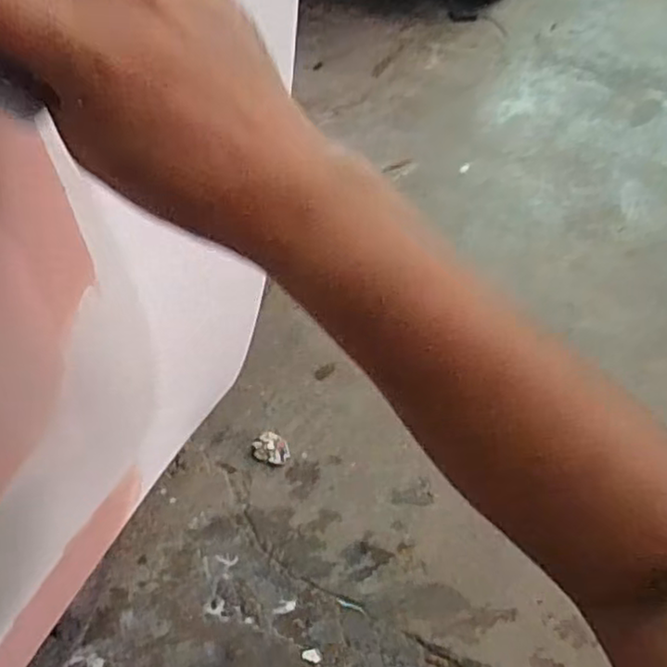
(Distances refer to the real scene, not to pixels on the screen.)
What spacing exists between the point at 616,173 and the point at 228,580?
1302 mm

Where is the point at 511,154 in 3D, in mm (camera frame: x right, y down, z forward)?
(403, -397, 1721)

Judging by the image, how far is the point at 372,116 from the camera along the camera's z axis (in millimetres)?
1709

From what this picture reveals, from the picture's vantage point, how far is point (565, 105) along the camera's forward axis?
6.154 feet

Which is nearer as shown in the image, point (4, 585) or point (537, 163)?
point (4, 585)

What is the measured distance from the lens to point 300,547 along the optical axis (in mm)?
982

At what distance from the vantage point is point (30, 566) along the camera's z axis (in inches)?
17.23

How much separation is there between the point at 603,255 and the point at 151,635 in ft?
3.919

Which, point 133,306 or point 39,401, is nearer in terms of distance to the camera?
point 39,401

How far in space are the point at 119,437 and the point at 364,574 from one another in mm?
568

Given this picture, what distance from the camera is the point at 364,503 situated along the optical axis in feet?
3.409

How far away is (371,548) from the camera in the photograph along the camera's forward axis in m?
0.989

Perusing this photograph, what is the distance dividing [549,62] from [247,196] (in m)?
1.936

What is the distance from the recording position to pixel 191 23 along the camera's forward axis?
0.237 m

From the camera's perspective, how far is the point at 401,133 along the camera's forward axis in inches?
68.37

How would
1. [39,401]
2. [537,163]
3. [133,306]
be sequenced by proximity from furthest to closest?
1. [537,163]
2. [133,306]
3. [39,401]

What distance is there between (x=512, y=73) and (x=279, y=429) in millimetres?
1272

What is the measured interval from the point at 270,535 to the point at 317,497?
10.0 centimetres

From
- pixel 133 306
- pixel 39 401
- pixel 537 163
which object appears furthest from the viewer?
pixel 537 163

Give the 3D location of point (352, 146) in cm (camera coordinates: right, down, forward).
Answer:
(3.2, -41.3, 166.4)

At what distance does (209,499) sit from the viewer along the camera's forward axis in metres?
1.018

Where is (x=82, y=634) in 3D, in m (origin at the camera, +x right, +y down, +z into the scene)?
(-0.337, 0.402, 0.814)

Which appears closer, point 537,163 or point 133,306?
point 133,306
